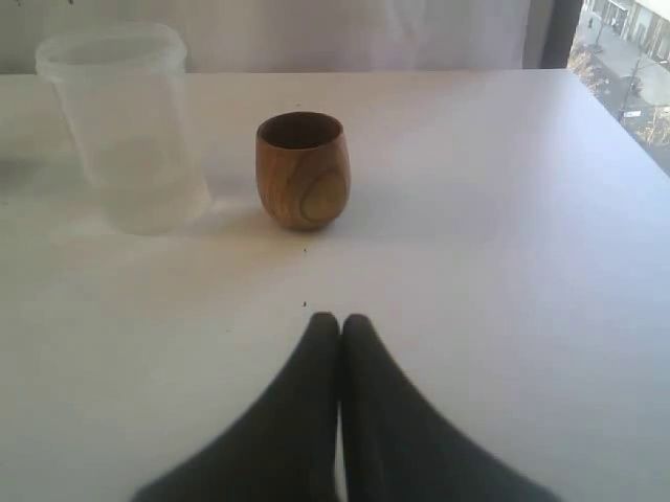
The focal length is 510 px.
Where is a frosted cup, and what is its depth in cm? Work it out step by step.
Location: (126, 126)
Edge pixels: (105, 28), (142, 233)
Span in pixels = √((142 − 105)² + (233 − 28)²) = 208 px
True span ≈ 16.9 cm
Depth = focal length × true span ÷ span in pixels = 510 × 16.9 ÷ 208 = 41.4 cm
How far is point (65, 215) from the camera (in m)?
0.489
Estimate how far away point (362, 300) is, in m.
0.388
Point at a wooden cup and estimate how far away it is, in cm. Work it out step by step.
Location: (302, 169)
Edge pixels: (303, 112), (303, 231)
Span in pixels = 231 − 112 = 119 px
True span ≈ 10.5 cm
Depth = focal length × true span ÷ span in pixels = 510 × 10.5 ÷ 119 = 45.0 cm
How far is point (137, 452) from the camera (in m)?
0.295
